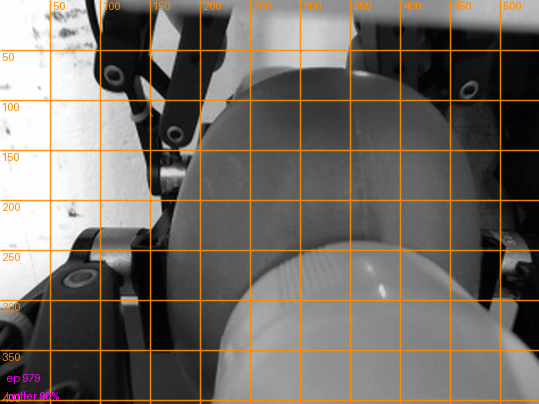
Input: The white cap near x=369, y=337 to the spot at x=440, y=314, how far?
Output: 0.5 inches.
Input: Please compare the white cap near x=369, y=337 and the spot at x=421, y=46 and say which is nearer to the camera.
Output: The white cap near x=369, y=337.
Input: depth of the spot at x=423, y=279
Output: 2.5 inches.
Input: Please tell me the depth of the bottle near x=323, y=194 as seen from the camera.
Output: 2.7 inches.
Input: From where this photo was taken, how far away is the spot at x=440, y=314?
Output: 2.2 inches.
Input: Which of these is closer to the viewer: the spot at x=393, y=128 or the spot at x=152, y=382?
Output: The spot at x=393, y=128.
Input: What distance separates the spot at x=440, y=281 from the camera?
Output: 2.5 inches.
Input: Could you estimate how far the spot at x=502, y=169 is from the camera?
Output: 14.0 inches.
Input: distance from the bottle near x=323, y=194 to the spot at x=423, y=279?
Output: 0.9 inches.
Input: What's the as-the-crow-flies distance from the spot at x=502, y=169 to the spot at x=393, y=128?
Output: 13.7 inches.
